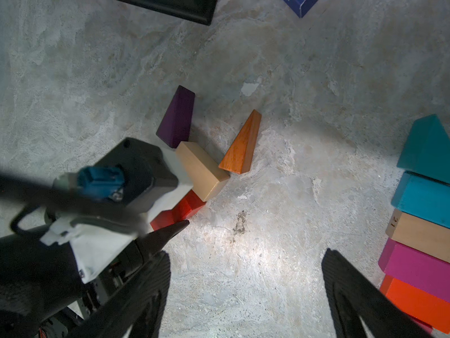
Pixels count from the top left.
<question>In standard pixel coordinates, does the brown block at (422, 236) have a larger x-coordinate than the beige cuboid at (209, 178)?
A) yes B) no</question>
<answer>A)</answer>
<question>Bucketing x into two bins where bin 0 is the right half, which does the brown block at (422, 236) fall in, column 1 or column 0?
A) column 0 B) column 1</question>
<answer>A)</answer>
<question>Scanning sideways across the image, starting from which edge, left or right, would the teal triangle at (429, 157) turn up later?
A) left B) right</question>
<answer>A)</answer>
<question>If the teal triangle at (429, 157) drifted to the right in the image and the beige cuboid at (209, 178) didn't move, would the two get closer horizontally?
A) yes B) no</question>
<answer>B)</answer>
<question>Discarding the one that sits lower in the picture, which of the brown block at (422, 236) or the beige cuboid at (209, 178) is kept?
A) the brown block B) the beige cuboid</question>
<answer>B)</answer>
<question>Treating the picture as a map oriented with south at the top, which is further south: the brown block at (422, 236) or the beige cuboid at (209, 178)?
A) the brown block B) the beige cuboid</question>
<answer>B)</answer>
